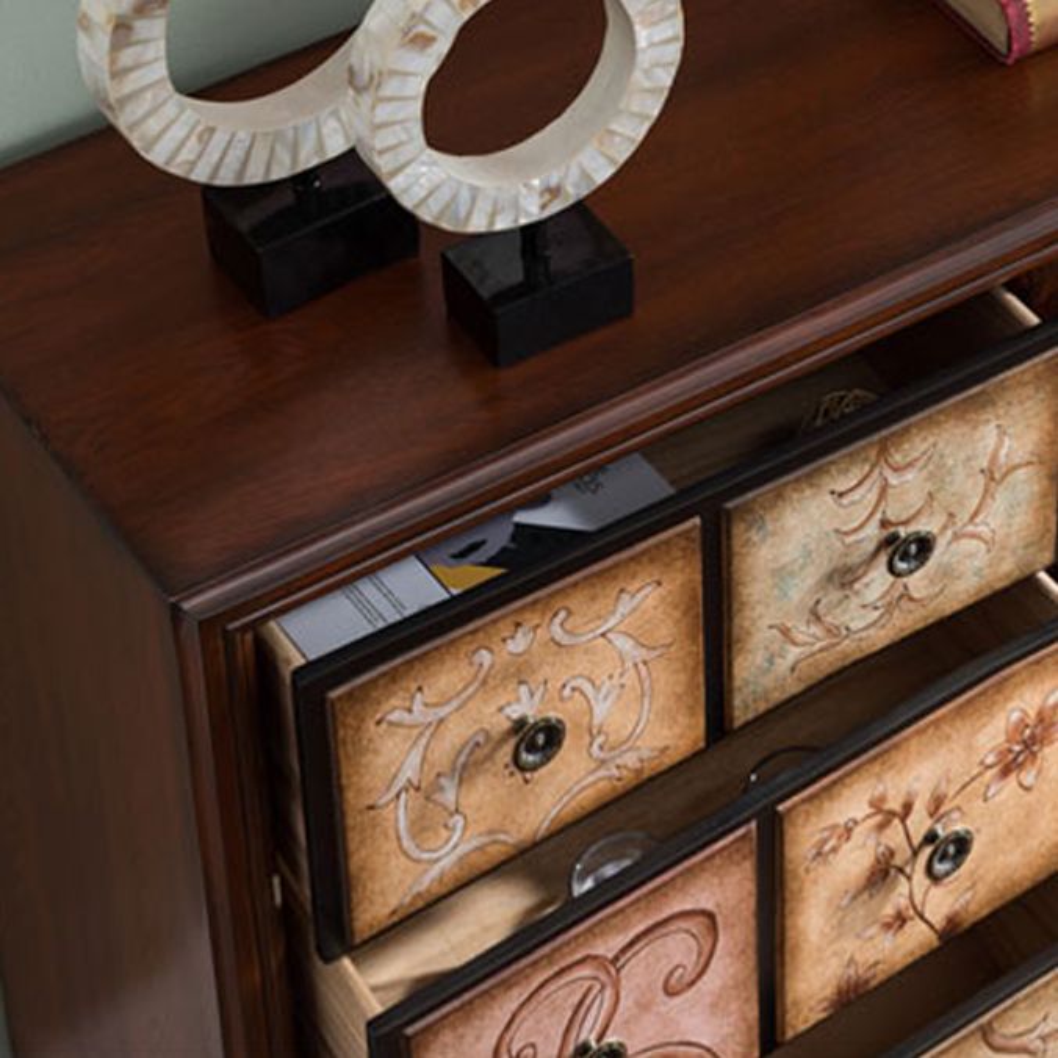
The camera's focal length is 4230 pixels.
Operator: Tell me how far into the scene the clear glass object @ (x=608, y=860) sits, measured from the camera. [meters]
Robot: Somewhere near 3.073 meters.
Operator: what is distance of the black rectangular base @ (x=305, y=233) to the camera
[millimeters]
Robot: It's 2742 millimeters away.
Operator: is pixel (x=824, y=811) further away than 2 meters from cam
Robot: Yes.
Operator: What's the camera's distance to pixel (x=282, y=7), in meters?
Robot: About 3.057 meters.
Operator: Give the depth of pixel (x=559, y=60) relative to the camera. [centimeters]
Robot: Estimated at 296.2 centimeters.
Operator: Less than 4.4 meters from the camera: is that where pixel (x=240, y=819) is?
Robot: Yes.
